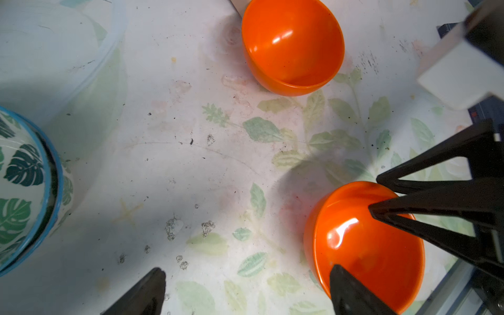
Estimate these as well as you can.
The end effector points straight at the top orange bowl @ (291, 31) after shifting 0.05 m to the right and 0.13 m up.
Reaching the leaf-print bowl @ (62, 192) means the fingers travel 0.13 m to the left, 0.01 m up and 0.04 m forward.
To be level with the top orange bowl @ (291, 31), the gripper must still advance 0.20 m.
